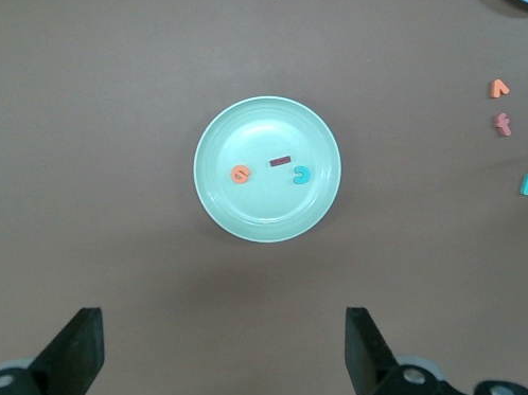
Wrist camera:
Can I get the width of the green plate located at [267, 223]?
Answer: 19.8 cm
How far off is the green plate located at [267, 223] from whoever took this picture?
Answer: 57.4 cm
